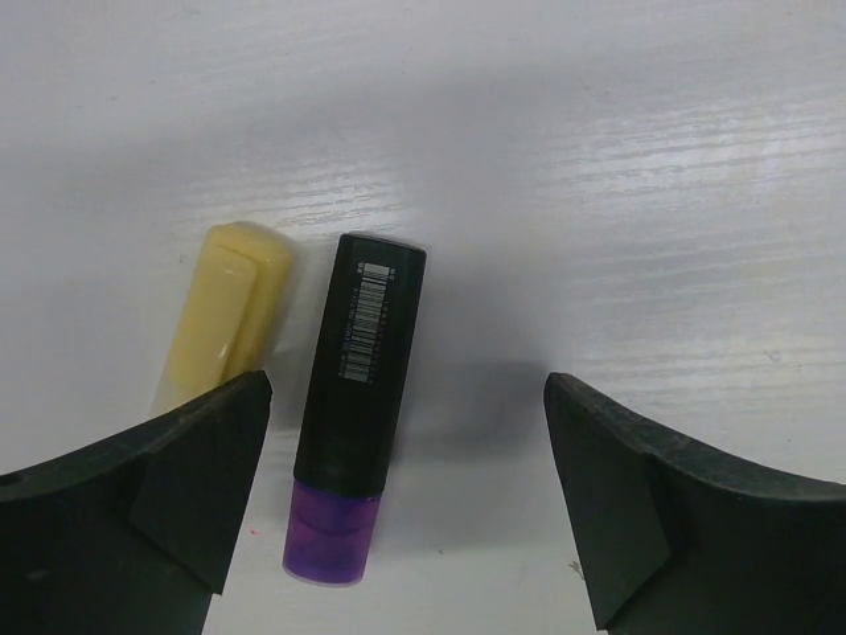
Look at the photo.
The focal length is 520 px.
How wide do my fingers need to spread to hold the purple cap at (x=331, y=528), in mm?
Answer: 24 millimetres
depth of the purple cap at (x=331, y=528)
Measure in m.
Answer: 0.15 metres
